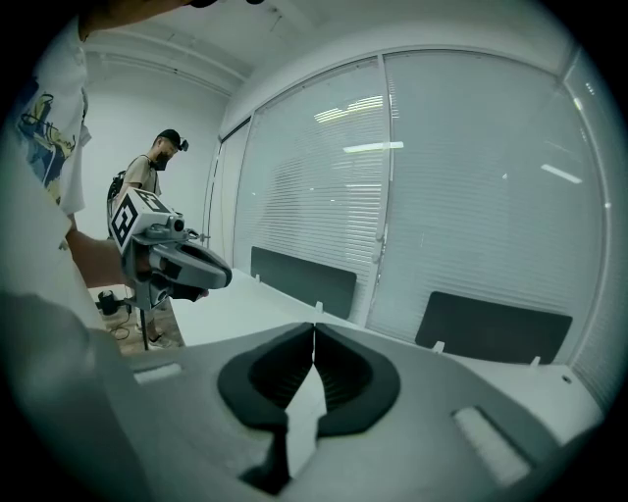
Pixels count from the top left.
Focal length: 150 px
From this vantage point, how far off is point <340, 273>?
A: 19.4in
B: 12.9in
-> A: 19.4in
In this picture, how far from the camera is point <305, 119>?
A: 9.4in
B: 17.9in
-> B: 17.9in
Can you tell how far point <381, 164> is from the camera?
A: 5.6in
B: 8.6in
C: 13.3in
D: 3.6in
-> C: 13.3in
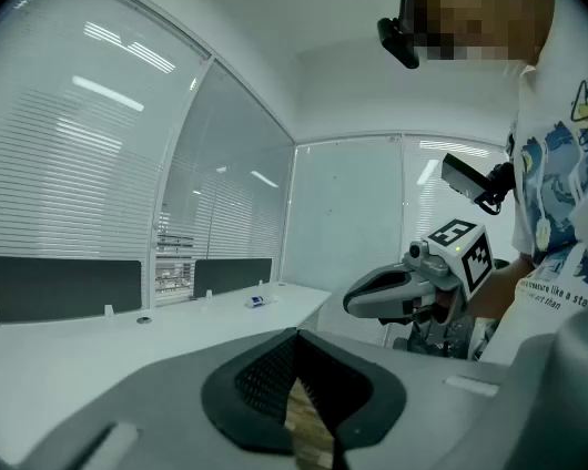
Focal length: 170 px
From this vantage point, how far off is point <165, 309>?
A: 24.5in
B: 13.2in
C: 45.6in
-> A: 24.5in
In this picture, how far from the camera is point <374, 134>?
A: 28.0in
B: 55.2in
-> B: 55.2in
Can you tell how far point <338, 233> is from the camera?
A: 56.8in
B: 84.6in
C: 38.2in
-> A: 56.8in
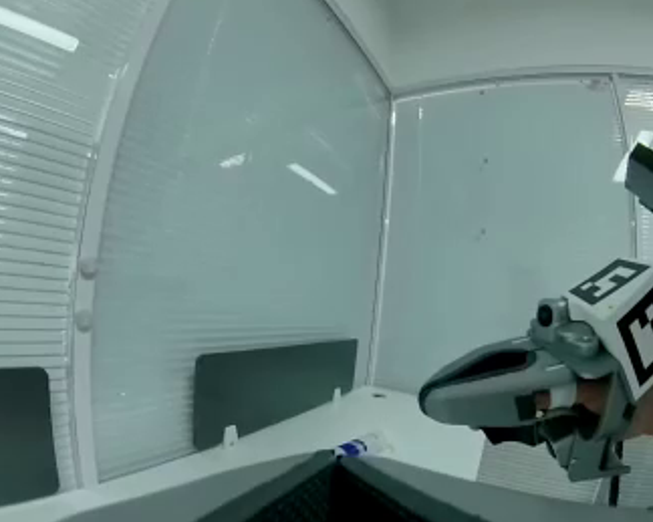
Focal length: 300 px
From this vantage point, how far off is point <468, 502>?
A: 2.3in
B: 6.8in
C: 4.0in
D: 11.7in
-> A: 2.3in
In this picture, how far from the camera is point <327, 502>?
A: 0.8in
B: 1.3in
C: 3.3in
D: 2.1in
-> C: 3.3in
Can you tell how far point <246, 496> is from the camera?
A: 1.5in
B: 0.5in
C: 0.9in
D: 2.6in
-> D: 2.6in
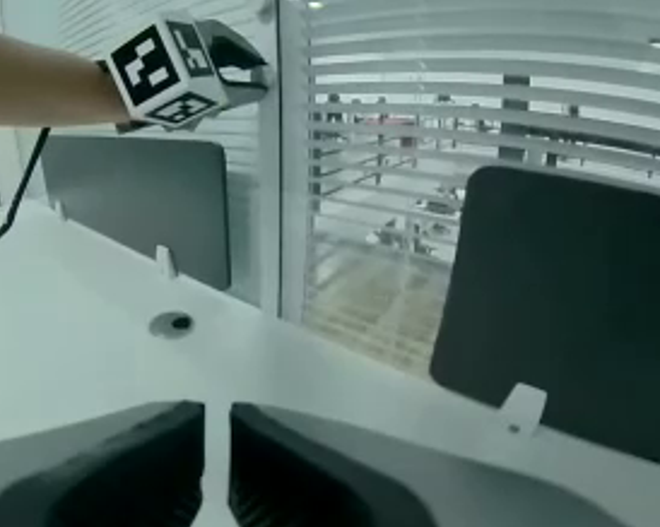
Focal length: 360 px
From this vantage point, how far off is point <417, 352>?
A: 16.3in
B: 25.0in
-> A: 16.3in
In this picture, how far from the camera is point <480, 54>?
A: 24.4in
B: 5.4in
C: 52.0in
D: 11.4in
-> D: 11.4in
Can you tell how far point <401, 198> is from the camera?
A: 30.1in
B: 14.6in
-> B: 14.6in
